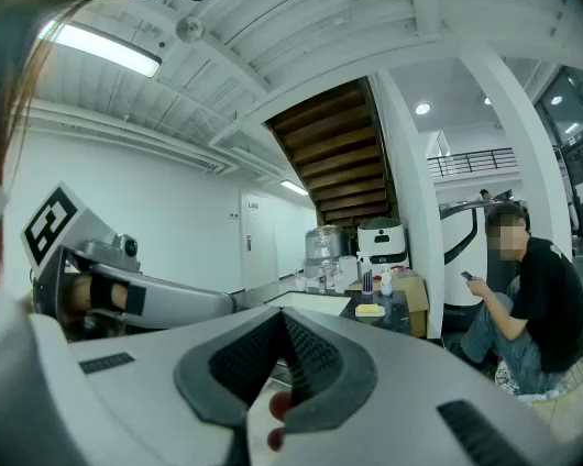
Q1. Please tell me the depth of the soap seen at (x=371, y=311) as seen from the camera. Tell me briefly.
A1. Somewhere near 0.6 metres.

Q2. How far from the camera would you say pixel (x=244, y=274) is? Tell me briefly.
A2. Somewhere near 3.0 metres.

